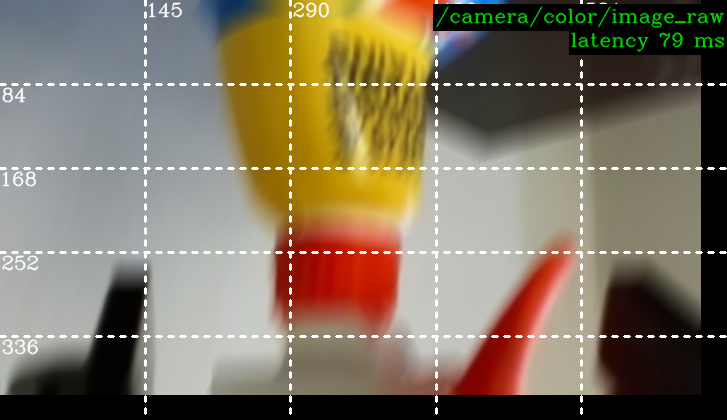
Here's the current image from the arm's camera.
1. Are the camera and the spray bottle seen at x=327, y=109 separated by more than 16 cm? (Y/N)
Y
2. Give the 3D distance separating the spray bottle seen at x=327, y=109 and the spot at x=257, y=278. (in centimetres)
~63.7 cm
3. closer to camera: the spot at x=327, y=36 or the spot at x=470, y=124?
the spot at x=327, y=36
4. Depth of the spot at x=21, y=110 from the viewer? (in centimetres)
~65.9 cm
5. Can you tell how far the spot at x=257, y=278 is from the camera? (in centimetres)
~83.0 cm
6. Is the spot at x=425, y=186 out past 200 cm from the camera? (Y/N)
N
